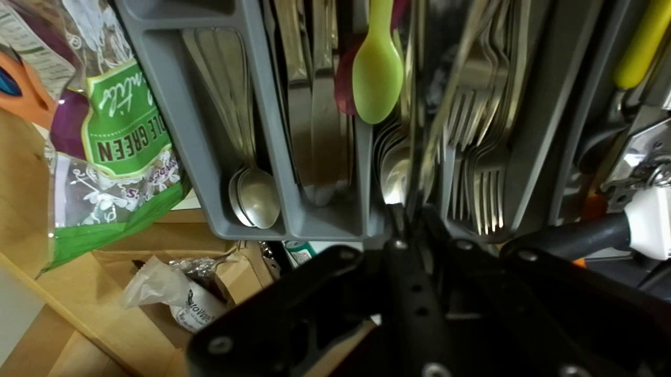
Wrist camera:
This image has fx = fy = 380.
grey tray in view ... yes
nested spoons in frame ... yes
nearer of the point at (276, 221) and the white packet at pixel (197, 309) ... the point at (276, 221)
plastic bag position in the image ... (123, 125)
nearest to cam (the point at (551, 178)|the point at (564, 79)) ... the point at (564, 79)
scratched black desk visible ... no
